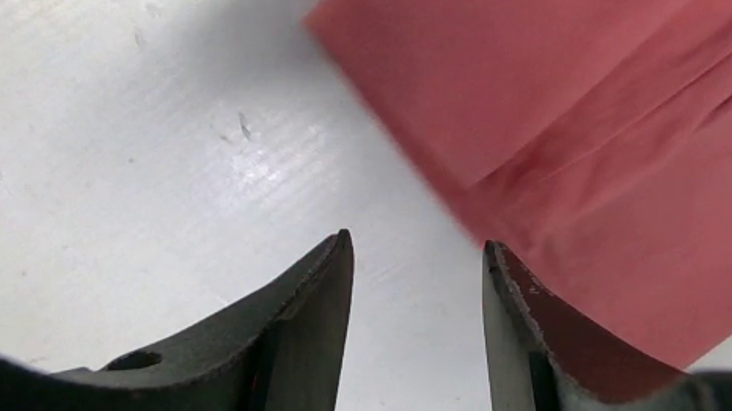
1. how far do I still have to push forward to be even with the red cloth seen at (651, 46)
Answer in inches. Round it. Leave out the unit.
4
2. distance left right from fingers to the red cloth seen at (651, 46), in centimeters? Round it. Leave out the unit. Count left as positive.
-8
